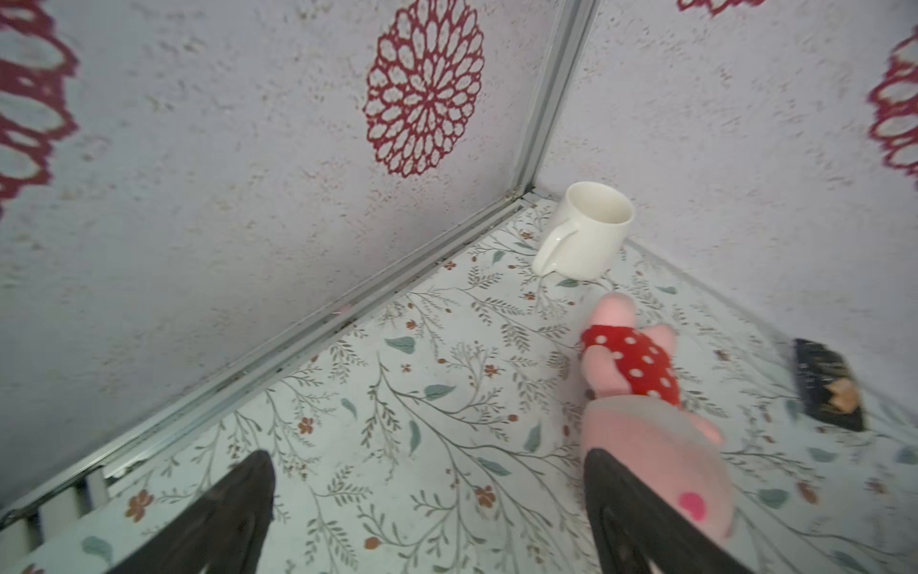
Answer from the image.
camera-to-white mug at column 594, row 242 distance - 367 millimetres
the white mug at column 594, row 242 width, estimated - 85 millimetres
